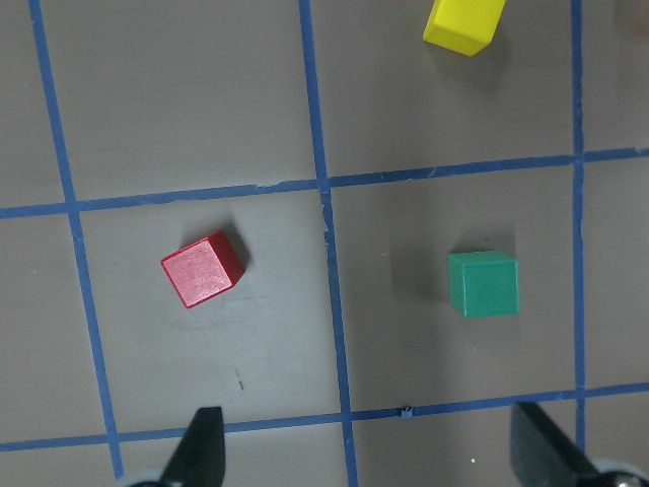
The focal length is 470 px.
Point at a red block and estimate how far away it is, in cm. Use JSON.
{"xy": [204, 269], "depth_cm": 39.7}
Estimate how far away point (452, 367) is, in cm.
46.7
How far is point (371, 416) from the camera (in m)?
0.476
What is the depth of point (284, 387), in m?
0.469
